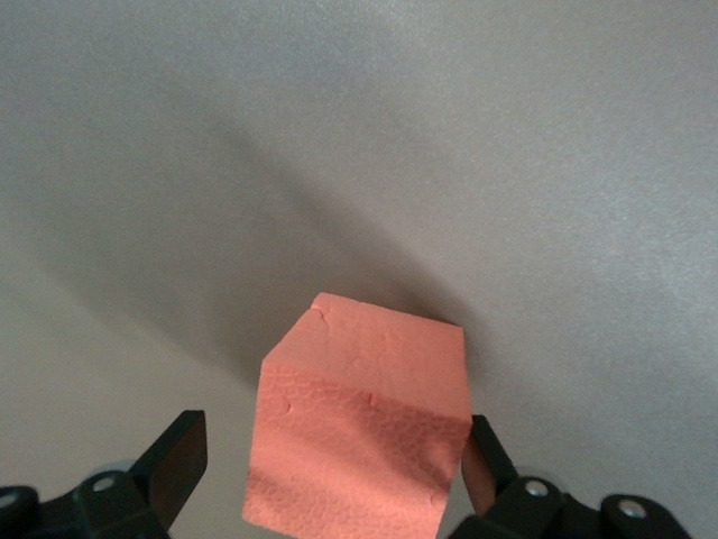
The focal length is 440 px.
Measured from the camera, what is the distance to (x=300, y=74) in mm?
153

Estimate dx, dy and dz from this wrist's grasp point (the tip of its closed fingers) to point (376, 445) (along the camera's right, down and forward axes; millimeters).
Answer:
(14, -15, -45)

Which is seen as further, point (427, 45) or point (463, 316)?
point (463, 316)

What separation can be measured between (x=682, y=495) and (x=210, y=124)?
0.231 metres

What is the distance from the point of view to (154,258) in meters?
0.183

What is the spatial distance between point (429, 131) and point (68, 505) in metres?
0.147

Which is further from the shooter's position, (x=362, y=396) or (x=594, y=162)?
(x=594, y=162)

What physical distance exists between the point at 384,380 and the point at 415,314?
0.164ft

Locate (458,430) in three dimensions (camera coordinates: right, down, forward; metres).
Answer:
(0.025, 0.041, 0.115)

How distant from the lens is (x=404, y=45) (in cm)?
14.4

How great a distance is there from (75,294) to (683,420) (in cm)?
25.6

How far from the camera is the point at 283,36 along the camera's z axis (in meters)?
0.150

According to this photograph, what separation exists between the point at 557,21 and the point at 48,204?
208 mm

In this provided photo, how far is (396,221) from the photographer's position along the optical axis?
16.0 centimetres

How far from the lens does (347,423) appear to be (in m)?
0.119

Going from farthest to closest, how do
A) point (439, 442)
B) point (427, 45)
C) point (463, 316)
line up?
1. point (463, 316)
2. point (427, 45)
3. point (439, 442)

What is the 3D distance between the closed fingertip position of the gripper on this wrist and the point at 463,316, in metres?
0.067

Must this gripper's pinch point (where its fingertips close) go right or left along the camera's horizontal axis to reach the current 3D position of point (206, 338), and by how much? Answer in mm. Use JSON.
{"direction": "left", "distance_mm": 57}

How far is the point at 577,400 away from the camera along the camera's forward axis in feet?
0.544

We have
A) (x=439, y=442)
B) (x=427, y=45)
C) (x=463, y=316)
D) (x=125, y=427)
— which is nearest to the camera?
(x=439, y=442)

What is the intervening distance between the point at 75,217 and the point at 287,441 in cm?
13.8

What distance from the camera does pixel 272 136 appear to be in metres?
0.160

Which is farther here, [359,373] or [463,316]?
[463,316]

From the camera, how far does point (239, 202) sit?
17.0cm

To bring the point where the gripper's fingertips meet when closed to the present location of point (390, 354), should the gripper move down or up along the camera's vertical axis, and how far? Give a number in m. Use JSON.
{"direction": "up", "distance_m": 0.037}

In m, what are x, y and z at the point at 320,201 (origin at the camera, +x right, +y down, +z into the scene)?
(-0.016, -0.027, 0.164)

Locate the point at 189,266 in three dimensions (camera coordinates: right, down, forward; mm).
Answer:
(-72, -3, 181)
